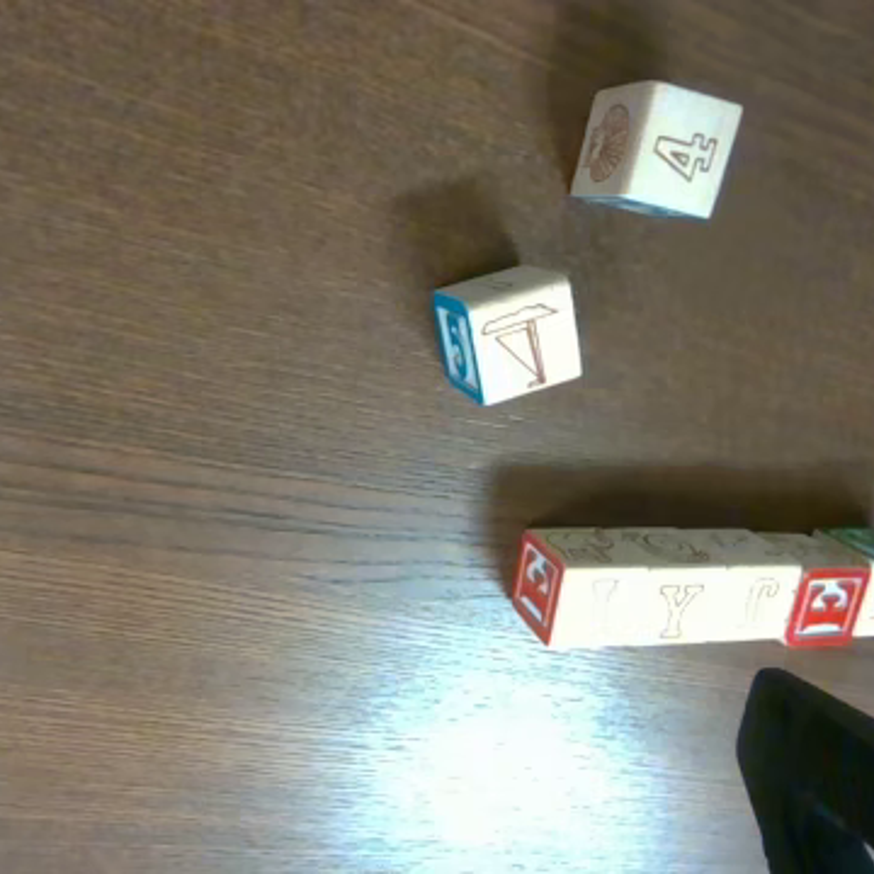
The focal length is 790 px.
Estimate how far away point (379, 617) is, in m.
0.268
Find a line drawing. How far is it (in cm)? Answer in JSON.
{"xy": [511, 328], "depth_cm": 21.5}
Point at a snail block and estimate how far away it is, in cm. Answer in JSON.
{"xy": [661, 129], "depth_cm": 20.8}
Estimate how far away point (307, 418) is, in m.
0.241
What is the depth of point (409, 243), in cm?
23.2
